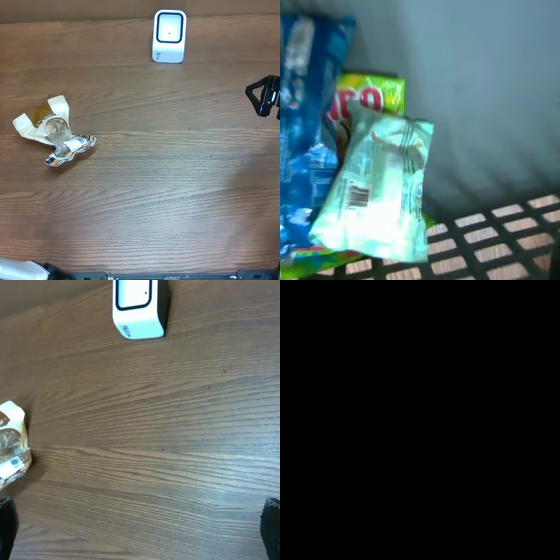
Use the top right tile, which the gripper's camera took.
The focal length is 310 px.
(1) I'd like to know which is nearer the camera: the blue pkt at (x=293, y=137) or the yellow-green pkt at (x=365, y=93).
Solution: The blue pkt
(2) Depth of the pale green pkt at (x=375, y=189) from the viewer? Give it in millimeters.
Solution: 203 millimeters
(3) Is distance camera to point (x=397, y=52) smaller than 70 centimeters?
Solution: Yes
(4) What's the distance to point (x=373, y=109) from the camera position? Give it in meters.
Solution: 0.255 meters
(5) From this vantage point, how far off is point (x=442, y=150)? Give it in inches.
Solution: 11.6 inches
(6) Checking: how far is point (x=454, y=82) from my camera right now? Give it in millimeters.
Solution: 284 millimeters
